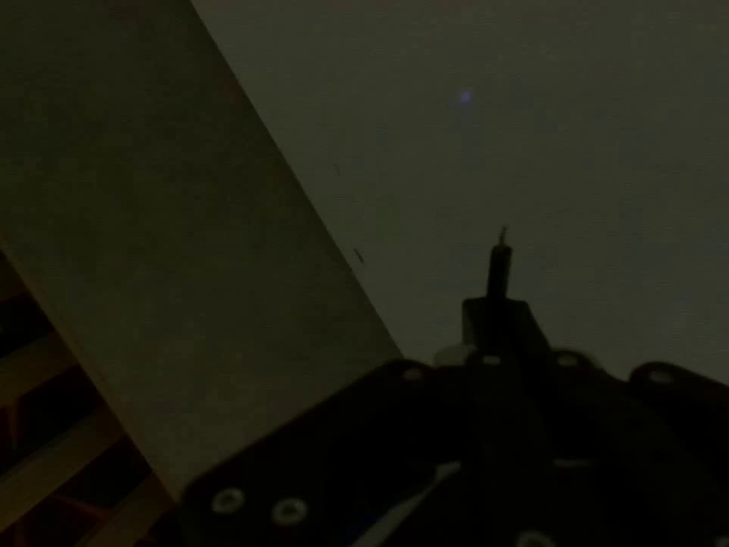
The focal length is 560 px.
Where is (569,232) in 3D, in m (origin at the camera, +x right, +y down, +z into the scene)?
(0.077, -0.015, 0.203)

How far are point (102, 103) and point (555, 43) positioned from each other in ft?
0.602

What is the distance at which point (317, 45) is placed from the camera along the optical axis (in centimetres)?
21.0

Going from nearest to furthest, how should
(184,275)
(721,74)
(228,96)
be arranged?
(721,74) < (228,96) < (184,275)

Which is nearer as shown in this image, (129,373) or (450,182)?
(450,182)

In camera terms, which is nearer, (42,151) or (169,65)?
(169,65)

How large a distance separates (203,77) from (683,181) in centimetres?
18.5

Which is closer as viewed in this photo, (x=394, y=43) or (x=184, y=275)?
(x=394, y=43)

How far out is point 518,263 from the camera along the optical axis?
21.2cm

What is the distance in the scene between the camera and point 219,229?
0.244 meters

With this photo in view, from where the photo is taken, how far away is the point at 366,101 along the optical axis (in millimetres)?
211

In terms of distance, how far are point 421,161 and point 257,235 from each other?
7.7 centimetres

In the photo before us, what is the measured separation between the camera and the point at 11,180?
268 mm

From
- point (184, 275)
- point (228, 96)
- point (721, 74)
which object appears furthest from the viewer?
point (184, 275)

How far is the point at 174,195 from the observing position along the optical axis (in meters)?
0.245

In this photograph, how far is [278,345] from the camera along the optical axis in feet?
0.828

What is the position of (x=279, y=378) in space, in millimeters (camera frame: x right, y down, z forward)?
(-39, 48, 257)

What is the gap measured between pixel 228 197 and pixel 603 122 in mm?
150

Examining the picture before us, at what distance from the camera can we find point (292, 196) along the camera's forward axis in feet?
0.758

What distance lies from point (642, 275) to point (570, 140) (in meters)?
0.057

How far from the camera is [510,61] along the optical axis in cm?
19.3

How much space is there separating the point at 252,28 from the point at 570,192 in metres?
0.134

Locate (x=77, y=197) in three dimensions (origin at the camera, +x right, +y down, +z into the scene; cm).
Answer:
(-12.8, -3.4, 26.0)
